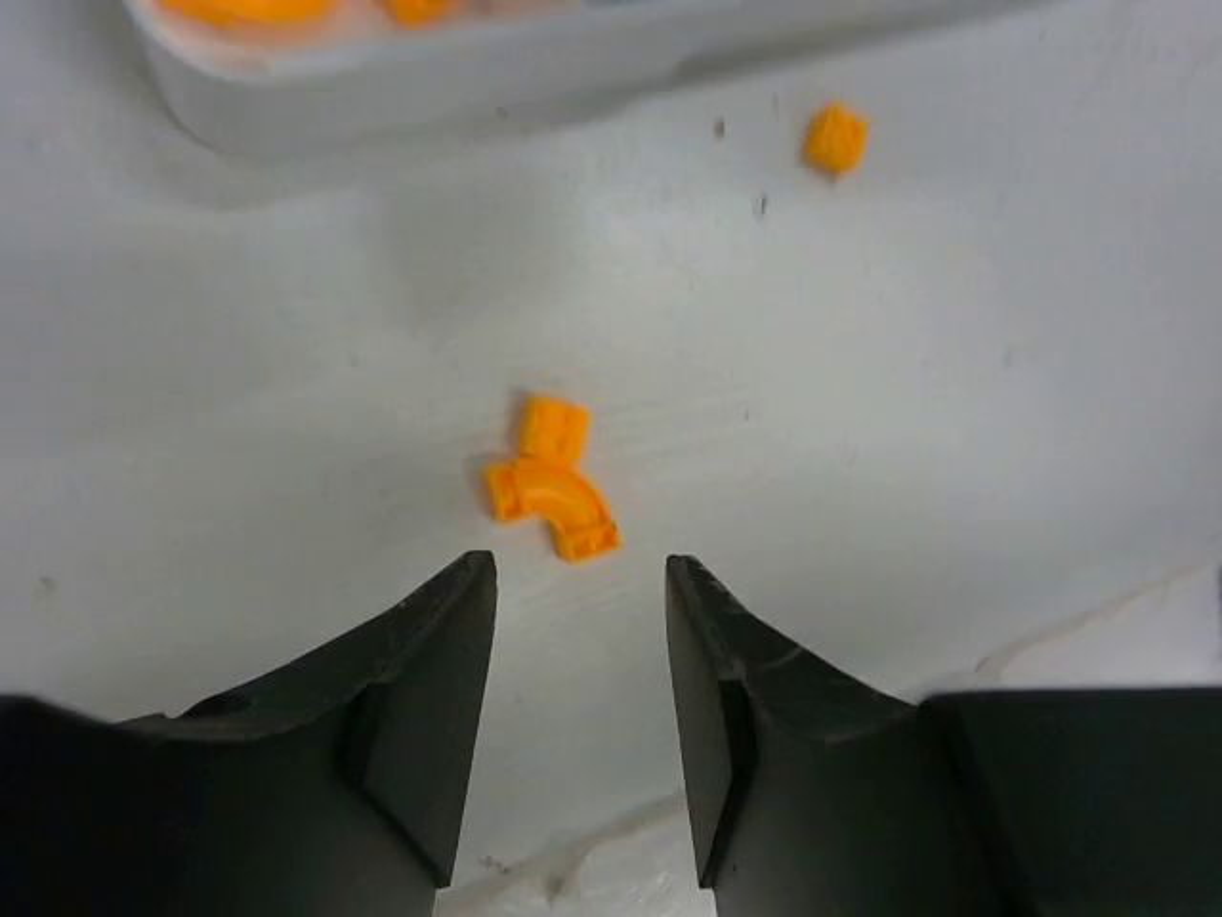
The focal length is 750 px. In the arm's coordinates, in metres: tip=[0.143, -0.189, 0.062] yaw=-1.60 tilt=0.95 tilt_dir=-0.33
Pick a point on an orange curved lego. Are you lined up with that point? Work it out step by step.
Orange curved lego: pixel (527, 486)
Where the gripper would land if lowered vertically: (512, 530)
Gap right in the picture ≈ 0.004 m
Gap up in the picture ≈ 0.012 m
Picture right, in the arm's axes = (cos(yaw), sin(yaw)) = (cos(-1.60), sin(-1.60)) = (-0.029, -1.000)
Picture up, in the arm's axes = (-sin(yaw), cos(yaw)) = (1.000, -0.029)
Move = gap right * picture right + gap up * picture up = 0.004 * (-0.029, -1.000) + 0.012 * (1.000, -0.029) = (0.012, -0.004) m
Target = tip + move = (0.143, -0.189) + (0.012, -0.004) = (0.155, -0.193) m
Distance to move = sqrt(0.012^2 + (-0.004)^2) = 0.013 m
Lined up (within 0.02 m)? 0.013 < 0.02, so yes
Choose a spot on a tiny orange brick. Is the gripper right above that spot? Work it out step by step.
Tiny orange brick: pixel (837, 134)
Where the gripper would land if lowered vertically: (512, 530)
Gap right in the picture ≈ 0.105 m
Gap up in the picture ≈ 0.123 m
Picture right, in the arm's axes = (cos(yaw), sin(yaw)) = (cos(-1.60), sin(-1.60)) = (-0.029, -1.000)
Picture up, in the arm's axes = (-sin(yaw), cos(yaw)) = (1.000, -0.029)
Move = gap right * picture right + gap up * picture up = 0.105 * (-0.029, -1.000) + 0.123 * (1.000, -0.029) = (0.120, -0.109) m
Target = tip + move = (0.143, -0.189) + (0.120, -0.109) = (0.263, -0.298) m
Distance to move = sqrt(0.120^2 + (-0.109)^2) = 0.162 m
Lined up (within 0.02 m)? 0.162 >= 0.02, so no
